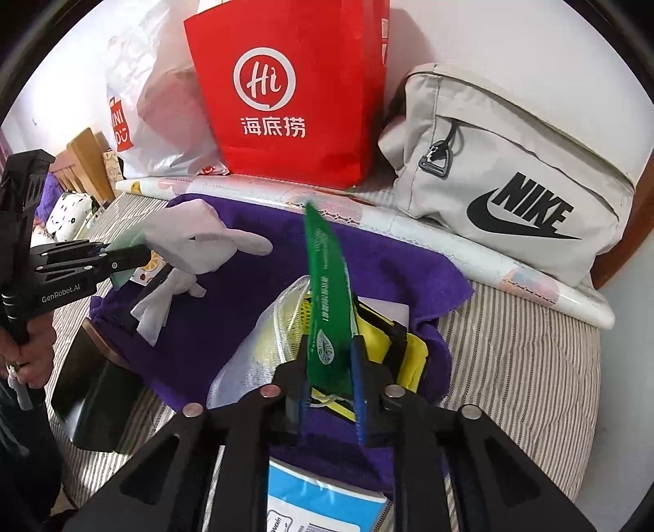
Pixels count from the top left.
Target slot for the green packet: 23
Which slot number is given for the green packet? The green packet should go in slot 23.
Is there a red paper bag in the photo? Yes, there is a red paper bag near the top.
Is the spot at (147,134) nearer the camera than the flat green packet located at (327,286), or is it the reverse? flat green packet located at (327,286)
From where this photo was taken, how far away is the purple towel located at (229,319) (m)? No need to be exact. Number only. 0.23
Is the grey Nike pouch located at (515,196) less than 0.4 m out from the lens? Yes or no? Yes
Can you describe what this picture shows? Black gripper jaws hold a narrow green packet above a purple cloth on a striped surface, with a red paper bag, a light-coloured Nike bag and other items around it, and a hand holding another black gripper at the left.
